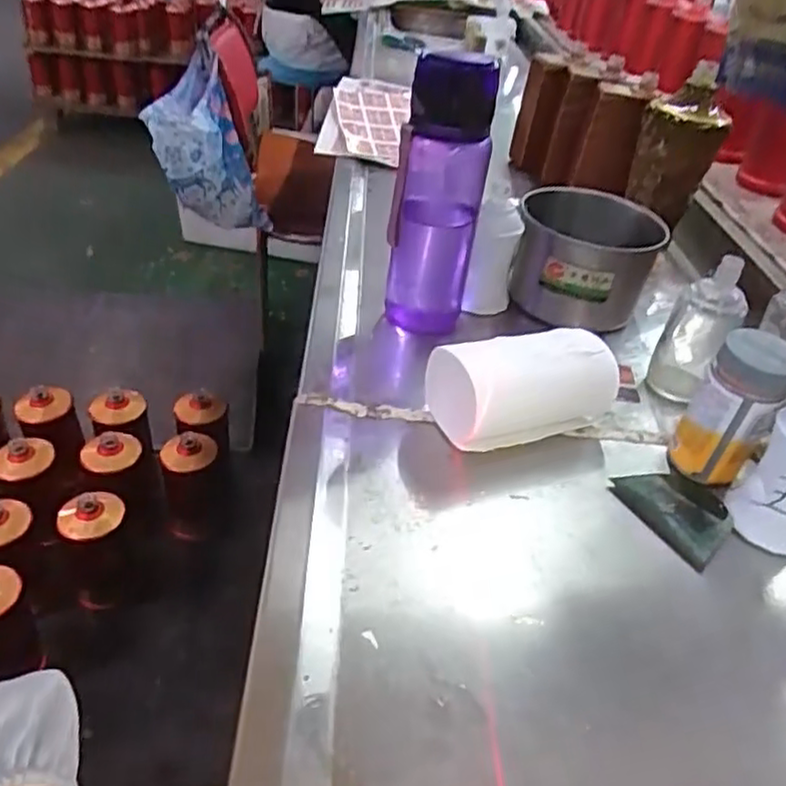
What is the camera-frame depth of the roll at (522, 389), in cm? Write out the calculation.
Edge pixels: (425, 403), (619, 373)
Actual span across the view ≈ 14.9 cm
Span in pixels = √((619 - 425)² + (403 - 373)²) = 196 px
Focal length ≈ 700 px
Distance = focal length × actual span / span in pixels = 700 × 14.9 / 196 = 53.2 cm
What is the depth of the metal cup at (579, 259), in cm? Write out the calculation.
Edge pixels: (517, 246), (667, 246)
Actual span across the view ≈ 14.7 cm
Span in pixels = 667 - 517 = 150 px
Distance = focal length × actual span / span in pixels = 700 × 14.7 / 150 = 68.6 cm
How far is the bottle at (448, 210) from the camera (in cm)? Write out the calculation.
Edge pixels: (459, 52), (418, 332)
Actual span across the view ≈ 24.3 cm
Span in pixels = √((459 - 418)² + (332 - 52)²) = 283 px
Distance = focal length × actual span / span in pixels = 700 × 24.3 / 283 = 60.1 cm
